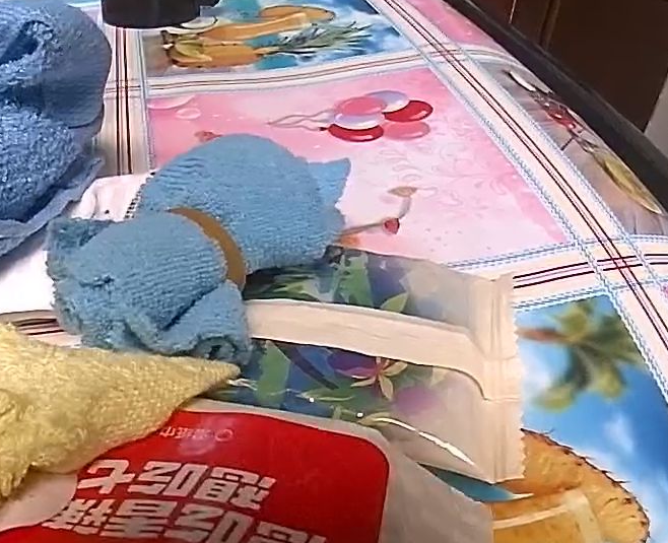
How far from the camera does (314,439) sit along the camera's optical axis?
0.089 meters

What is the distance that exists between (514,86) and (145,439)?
0.246 meters

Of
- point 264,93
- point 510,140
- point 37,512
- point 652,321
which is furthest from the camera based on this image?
point 264,93

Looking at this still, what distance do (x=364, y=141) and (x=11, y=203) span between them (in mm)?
134

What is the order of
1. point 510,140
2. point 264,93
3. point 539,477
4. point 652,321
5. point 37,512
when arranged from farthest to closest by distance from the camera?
1. point 264,93
2. point 510,140
3. point 652,321
4. point 539,477
5. point 37,512

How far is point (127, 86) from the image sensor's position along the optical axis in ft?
0.879

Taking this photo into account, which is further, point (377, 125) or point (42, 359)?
point (377, 125)

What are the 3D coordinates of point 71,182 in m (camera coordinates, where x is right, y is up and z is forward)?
(-0.074, 0.029, 0.172)

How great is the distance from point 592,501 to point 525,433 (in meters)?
0.024

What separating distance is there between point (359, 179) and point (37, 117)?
0.110 meters

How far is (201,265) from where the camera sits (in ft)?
0.419

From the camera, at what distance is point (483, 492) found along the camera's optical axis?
133mm

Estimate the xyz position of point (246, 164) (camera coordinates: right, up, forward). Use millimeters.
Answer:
(-20, 26, 150)

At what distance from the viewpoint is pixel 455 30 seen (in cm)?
31.9

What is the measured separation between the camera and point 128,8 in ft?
1.072

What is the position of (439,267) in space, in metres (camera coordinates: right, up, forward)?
(0.029, 0.002, 0.171)

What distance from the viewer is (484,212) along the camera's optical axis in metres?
0.209

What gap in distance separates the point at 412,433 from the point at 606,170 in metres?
0.161

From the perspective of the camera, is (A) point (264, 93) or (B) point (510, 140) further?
(A) point (264, 93)

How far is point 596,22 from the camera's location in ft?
4.132

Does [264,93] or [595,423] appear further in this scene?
[264,93]

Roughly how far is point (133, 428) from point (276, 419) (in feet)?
0.071

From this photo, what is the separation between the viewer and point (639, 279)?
0.617 ft
